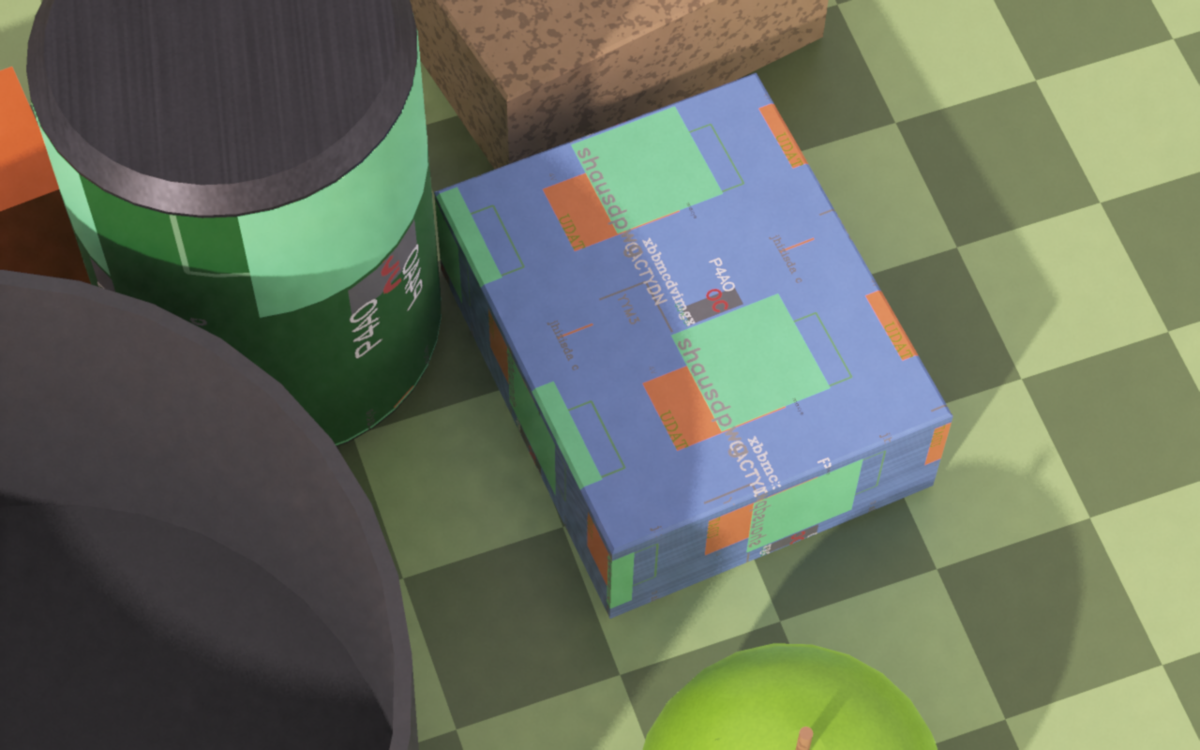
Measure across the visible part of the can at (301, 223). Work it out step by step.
Physical size ≈ 7.5 cm
Opposite edges: (71, 223), (434, 223)
Size in pixels = 434 − 71 = 363 px
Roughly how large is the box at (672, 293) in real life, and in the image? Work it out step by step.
Physical size ≈ 9.9 cm
Opposite edges: (594, 132), (793, 542)
Size in pixels = √((793 − 594)² + (542 − 132)²) = 456 px
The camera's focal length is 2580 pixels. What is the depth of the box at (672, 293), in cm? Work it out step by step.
Depth = focal length × physical size ÷ size in pixels = 2580 × 9.9 ÷ 456 = 56.0 cm
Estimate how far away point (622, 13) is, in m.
0.57
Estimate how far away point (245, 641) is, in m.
0.54
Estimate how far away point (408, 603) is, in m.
0.55
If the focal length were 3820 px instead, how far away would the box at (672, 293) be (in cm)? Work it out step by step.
Depth = focal length × physical size ÷ size in pixels = 3820 × 9.9 ÷ 456 = 82.9 cm
